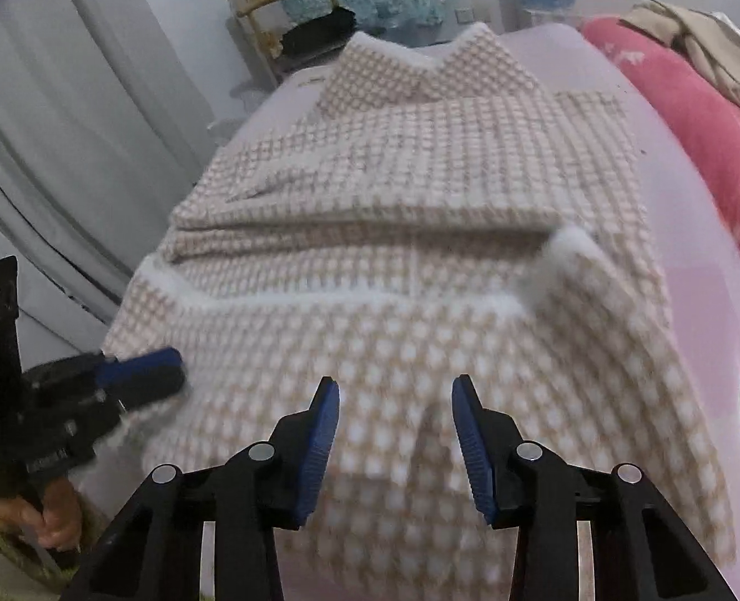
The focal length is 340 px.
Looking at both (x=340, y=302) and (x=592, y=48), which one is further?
(x=592, y=48)

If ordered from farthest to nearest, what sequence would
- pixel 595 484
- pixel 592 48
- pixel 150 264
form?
pixel 592 48
pixel 150 264
pixel 595 484

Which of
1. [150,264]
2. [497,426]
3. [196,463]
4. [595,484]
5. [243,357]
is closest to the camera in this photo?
[595,484]

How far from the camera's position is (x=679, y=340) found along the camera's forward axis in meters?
0.13

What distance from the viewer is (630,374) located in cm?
11.9

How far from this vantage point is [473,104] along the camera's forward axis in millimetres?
265

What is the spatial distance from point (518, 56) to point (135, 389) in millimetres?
559

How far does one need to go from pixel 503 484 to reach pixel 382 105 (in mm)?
372

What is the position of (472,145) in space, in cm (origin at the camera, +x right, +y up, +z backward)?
(7.8, 12.3, -24.2)

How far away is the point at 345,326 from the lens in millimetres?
188

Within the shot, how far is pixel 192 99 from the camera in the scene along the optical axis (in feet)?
4.05

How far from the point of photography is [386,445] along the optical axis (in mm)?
147

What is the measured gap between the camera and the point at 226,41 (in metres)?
1.28

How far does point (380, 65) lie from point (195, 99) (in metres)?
1.42

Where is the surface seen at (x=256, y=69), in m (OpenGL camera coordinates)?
(-0.653, 1.261, -1.493)

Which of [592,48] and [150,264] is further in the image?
[592,48]

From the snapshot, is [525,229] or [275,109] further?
[275,109]

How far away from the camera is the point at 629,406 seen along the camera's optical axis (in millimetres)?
117

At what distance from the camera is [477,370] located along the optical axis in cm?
15.8

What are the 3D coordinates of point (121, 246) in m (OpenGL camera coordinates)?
(-0.994, 0.218, -1.088)

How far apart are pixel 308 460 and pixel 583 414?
0.13 metres

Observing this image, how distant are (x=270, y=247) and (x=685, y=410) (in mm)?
293

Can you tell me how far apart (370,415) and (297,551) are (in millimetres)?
78
